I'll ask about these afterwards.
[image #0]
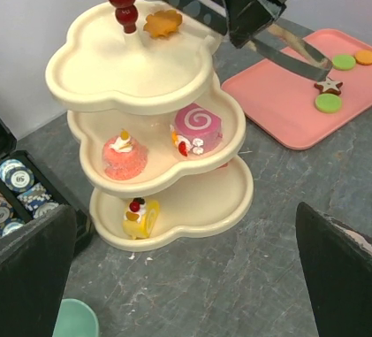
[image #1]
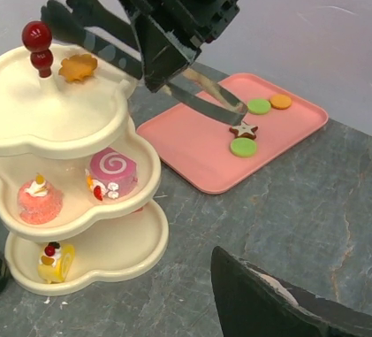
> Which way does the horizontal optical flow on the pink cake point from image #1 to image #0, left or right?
right
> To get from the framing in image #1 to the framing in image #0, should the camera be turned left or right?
left
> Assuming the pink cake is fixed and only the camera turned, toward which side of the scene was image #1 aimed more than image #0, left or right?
right
